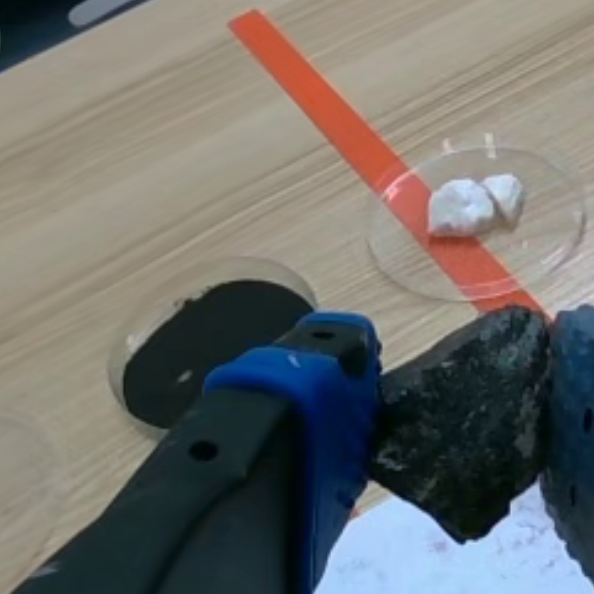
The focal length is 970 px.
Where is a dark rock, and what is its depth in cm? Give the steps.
Pixel: (459, 427)
Opposite edges: (381, 416), (543, 427)
Apparent size = √((543 − 381)² + (427 − 416)²) = 162 px
Real size ≈ 2.3 cm
Distance from the camera = focal length × real size ÷ apparent size = 970 × 2.3 ÷ 162 = 13.8 cm
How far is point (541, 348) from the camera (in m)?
0.135
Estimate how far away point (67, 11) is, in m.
1.183
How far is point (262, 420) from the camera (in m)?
0.107
